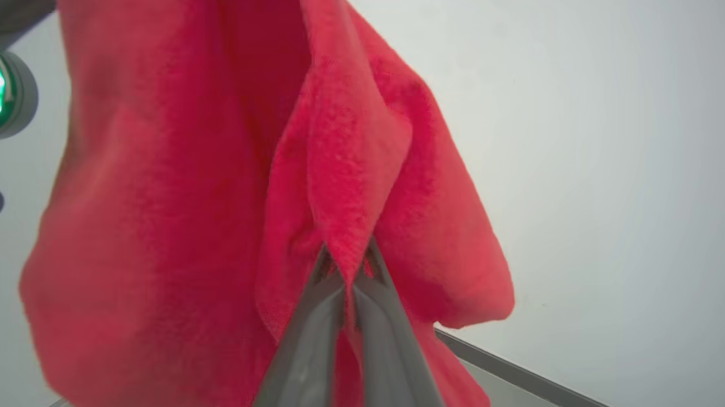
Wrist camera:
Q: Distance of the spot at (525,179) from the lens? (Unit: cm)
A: Seen from the camera, the spot at (525,179) lies at a depth of 49 centimetres.
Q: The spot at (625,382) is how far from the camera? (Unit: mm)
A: In camera coordinates, the spot at (625,382) has a depth of 480 millimetres.
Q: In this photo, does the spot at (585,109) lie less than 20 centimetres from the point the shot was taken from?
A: No.
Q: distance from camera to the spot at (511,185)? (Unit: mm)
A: The camera is separated from the spot at (511,185) by 507 millimetres.
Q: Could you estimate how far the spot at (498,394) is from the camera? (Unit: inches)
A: From the lens, the spot at (498,394) is about 24 inches away.
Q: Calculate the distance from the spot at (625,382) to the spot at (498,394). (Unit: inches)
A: The 3D distance between the spot at (625,382) and the spot at (498,394) comes to 9 inches.
